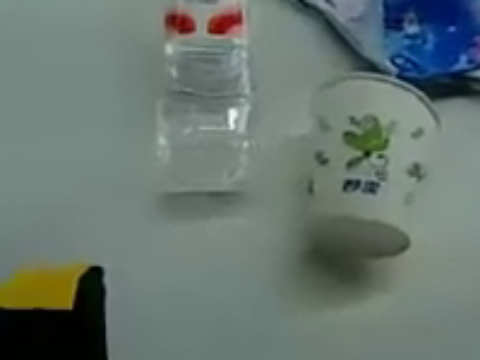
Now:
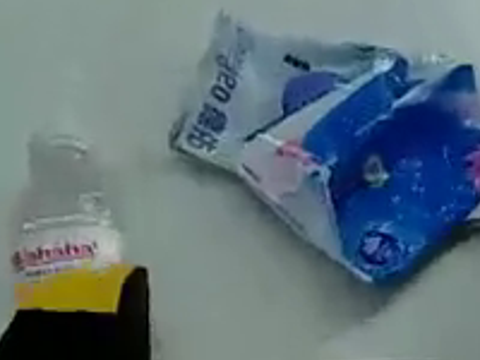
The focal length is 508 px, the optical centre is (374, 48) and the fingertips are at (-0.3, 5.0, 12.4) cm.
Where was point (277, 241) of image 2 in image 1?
[338, 55]
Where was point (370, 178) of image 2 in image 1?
[407, 27]
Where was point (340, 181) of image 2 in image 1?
[389, 17]
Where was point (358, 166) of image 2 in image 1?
[401, 16]
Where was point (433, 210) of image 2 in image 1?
[445, 59]
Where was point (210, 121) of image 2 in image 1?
out of view
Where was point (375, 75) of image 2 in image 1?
out of view
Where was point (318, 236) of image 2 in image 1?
[368, 45]
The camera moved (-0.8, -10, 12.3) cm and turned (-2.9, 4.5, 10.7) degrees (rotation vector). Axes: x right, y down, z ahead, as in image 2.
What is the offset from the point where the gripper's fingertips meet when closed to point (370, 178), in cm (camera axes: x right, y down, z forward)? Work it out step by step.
In image 1: (407, 27)
Lens distortion: small
Corrected for the turn = (407, 27) rotated by (2.9, -4.5, -10.7) degrees = (360, -1)
Shift in y = -1 - 178 = -179 px
Pixels from centre = -1 - 48 = -49 px
Depth = (focal length * move down - pixels from centre * move ahead) / shift = (508 * (-10) - (-49) * 12.3) / (-179) = (-5080 - (-602.7)) / (-179) = -4477.3 / (-179) = 25.0 cm
Right of the camera ~ -0.2 cm
Down from the camera ~ 6.6 cm
From the fingertips = (right, down, depth) - fingertips = (-0.2, 6.6, 25.0) - (-0.3, 5.0, 12.4) = (0.1, 1.6, 12.6) cm
Would the fingertips close on that exact spot? no
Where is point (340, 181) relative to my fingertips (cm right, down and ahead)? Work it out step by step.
In image 1: (389, 17)
Lens distortion: small
Corrected for the turn = (389, 17) rotated by (2.9, -4.5, -10.7) degrees = (341, -7)
Shift in y = -7 - 181 = -188 px
Pixels from centre = -7 - 48 = -55 px
Depth = (focal length * move down - pixels from centre * move ahead) / shift = (508 * (-10) - (-55) * 12.3) / (-188) = (-5080 - (-676.5)) / (-188) = -4403.5 / (-188) = 23.4 cm
Right of the camera ~ -1.6 cm
Down from the camera ~ 6.3 cm
From the fingertips = (right, down, depth) - fingertips = (-1.6, 6.3, 23.4) - (-0.3, 5.0, 12.4) = (-1.3, 1.3, 11.0) cm
Would the fingertips close on that exact spot? no
